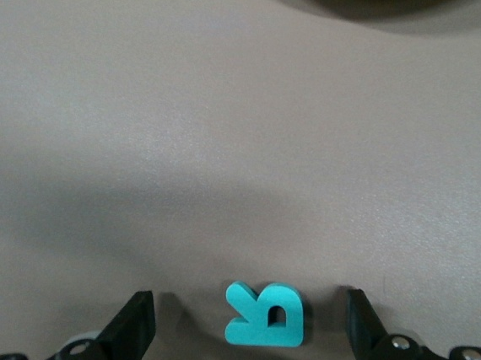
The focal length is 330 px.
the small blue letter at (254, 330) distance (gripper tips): 0.9in.
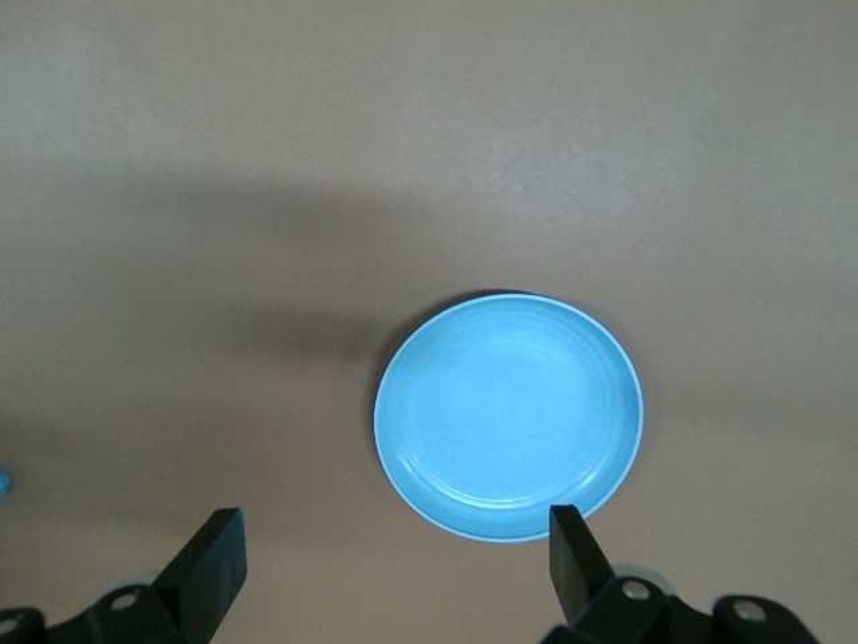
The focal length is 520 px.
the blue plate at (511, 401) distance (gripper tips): 9.5in.
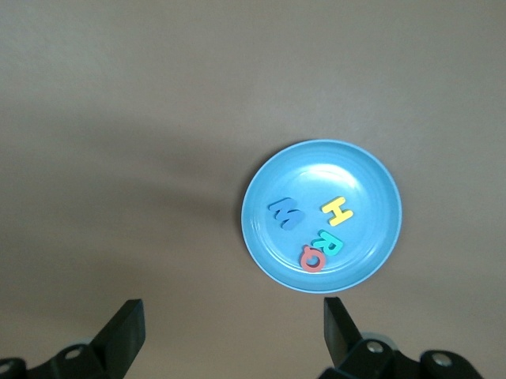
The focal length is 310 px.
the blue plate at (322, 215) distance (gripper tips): 9.9in.
